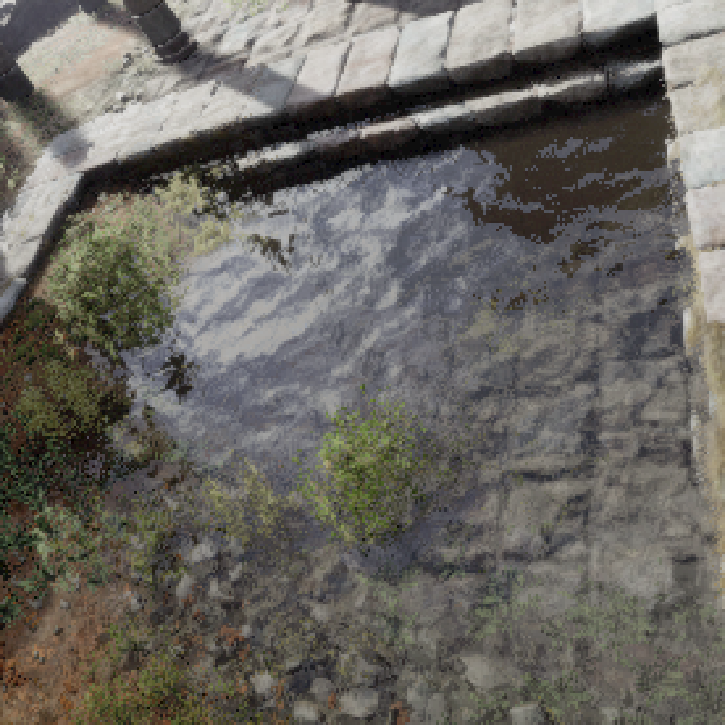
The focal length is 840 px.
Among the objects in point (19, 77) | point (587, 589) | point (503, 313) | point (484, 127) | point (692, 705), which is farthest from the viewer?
point (19, 77)

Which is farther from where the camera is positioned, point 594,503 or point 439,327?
point 439,327

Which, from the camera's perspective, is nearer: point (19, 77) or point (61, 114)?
point (61, 114)

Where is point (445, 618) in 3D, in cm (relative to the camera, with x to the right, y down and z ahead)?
(45, 149, 581)

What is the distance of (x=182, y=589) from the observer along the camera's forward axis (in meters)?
6.66

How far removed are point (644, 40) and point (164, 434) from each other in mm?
5903

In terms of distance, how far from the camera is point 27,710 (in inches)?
253

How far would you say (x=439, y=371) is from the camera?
706cm

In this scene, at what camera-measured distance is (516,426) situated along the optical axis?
646 cm

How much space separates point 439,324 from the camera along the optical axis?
24.2 feet

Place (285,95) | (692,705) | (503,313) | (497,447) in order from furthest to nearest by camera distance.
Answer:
1. (285,95)
2. (503,313)
3. (497,447)
4. (692,705)

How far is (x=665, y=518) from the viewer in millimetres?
5669

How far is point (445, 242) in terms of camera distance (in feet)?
26.3

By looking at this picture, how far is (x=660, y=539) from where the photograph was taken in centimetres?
561

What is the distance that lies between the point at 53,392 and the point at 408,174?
14.6 ft

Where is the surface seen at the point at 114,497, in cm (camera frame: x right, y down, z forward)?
(-220, 113, 751)

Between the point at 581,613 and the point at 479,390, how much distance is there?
70.0 inches

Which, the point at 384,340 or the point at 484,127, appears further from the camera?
the point at 484,127

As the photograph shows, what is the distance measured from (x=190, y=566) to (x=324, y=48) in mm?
6564

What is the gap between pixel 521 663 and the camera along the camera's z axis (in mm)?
5498

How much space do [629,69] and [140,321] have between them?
5.73m

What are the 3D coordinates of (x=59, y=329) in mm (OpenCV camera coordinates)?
(-3530, -389, 9483)

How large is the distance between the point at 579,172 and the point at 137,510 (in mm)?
4906
